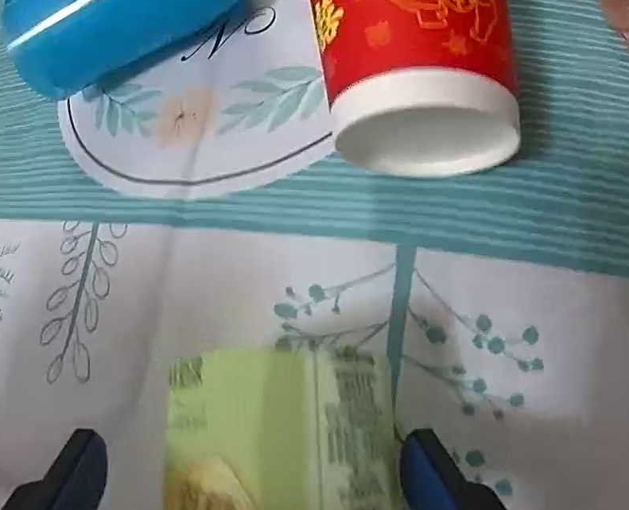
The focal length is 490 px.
Prompt: Tell me how far into the scene the spot at pixel [89, 251] sits, measured from the camera.
1. 3.4 inches
2. 7.4 inches
Response: 2.

Prompt: Please tell me whether the spot at pixel [495, 214] or the spot at pixel [188, 9] is farther from the camera.
1. the spot at pixel [188, 9]
2. the spot at pixel [495, 214]
Response: 1.

Prompt: What distance separates the spot at pixel [594, 71] from the camera?
1. 11.1 inches
2. 5.8 inches
Response: 2.

Prompt: i need the depth for the spot at pixel [300, 143]
1. 6.8 inches
2. 9.8 inches
Response: 1.

Prompt: is the spot at pixel [230, 144] closer than 3 inches to the camera
1. No
2. Yes
Response: 1.

